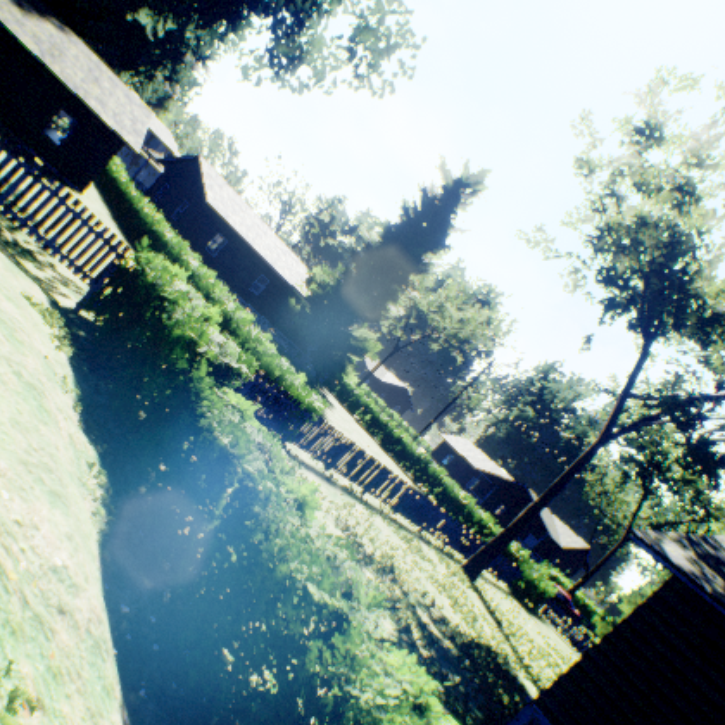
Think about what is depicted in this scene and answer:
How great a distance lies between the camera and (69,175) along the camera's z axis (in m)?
26.6

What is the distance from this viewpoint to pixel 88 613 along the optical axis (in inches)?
148

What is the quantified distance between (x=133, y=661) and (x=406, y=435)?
137 ft

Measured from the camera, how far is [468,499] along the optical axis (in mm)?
40408

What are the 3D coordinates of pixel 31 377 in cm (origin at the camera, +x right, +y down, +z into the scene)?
(-334, 15, 516)

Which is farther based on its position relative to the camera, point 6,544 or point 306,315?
point 306,315

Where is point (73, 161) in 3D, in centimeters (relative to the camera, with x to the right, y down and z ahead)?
(-1454, -1004, 2649)

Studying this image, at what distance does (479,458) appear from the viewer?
76667 mm

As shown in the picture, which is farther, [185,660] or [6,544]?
[185,660]

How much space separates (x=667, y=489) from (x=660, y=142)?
40975 millimetres

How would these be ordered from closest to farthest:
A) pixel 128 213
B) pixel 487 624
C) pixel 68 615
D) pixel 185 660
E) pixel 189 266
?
pixel 68 615, pixel 185 660, pixel 487 624, pixel 189 266, pixel 128 213

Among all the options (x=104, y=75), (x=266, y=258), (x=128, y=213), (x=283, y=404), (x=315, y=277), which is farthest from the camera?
(x=315, y=277)

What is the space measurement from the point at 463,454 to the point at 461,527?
1946 inches

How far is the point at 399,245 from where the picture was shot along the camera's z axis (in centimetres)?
4263

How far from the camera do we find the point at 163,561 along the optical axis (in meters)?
6.26

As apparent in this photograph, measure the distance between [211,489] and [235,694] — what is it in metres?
2.11

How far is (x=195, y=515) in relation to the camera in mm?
5914

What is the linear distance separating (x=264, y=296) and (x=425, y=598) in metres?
32.4

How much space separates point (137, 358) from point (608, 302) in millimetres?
22392

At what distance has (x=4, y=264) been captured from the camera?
8.68m

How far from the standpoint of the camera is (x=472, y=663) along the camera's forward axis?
525 inches

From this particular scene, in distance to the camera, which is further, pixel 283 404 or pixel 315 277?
pixel 315 277

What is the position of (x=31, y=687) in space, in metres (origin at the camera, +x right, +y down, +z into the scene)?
(-1.70, 1.68, 2.54)
